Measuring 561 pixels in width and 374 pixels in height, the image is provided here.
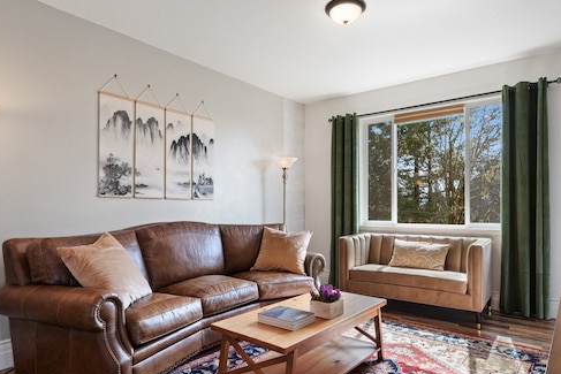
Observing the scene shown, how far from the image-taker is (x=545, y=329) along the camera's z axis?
122 inches

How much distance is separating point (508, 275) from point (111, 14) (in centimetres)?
436

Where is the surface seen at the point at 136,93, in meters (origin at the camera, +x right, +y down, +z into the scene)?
(-1.32, -0.85, 3.36)

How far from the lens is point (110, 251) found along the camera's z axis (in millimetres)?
2468

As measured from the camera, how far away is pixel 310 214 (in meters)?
5.28

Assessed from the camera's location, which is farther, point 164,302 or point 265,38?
point 265,38

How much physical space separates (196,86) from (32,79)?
1538mm

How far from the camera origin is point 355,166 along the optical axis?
4.74m

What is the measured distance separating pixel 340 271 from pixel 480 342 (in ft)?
5.01

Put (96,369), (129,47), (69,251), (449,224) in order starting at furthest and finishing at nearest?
(449,224), (129,47), (69,251), (96,369)

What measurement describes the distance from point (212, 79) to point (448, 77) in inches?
107

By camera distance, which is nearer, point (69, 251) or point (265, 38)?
point (69, 251)

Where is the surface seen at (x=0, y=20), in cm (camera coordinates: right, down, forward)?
(-197, -117, 261)

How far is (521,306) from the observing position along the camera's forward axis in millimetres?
3462

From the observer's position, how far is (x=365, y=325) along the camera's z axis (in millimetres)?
3209

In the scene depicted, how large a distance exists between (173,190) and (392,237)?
2.55 metres

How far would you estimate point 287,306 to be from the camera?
2.32 m

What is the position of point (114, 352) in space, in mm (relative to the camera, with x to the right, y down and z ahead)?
(-900, 903, 1937)

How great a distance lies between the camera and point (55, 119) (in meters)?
2.84

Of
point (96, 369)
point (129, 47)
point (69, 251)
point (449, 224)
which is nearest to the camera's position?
point (96, 369)

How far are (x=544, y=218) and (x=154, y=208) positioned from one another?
3.75 meters

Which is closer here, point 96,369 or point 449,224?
point 96,369

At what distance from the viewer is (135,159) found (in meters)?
3.31
